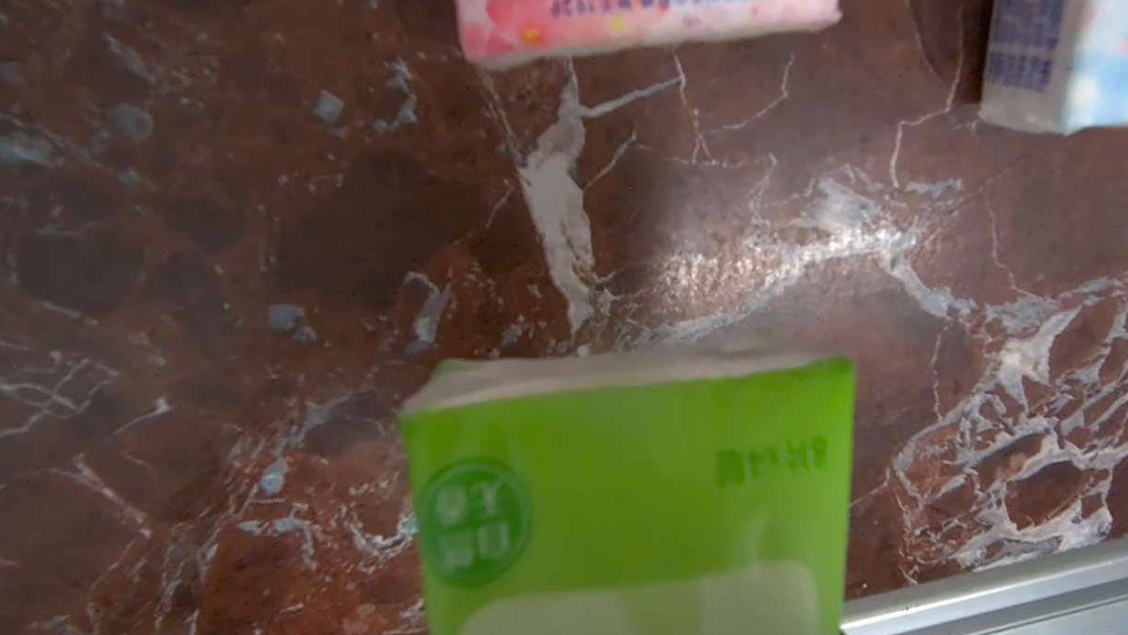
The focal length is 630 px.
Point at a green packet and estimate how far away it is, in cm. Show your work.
Location: (629, 517)
Endpoints: (426, 606), (842, 606)
Span in the image = 842 - 426 = 416 px
Real span ≈ 4.7 cm
Depth = focal length · real span / span in the image = 630 · 4.7 / 416 = 7.1 cm
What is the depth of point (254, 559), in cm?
13.5
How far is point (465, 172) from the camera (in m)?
0.112
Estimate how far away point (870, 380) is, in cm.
14.7
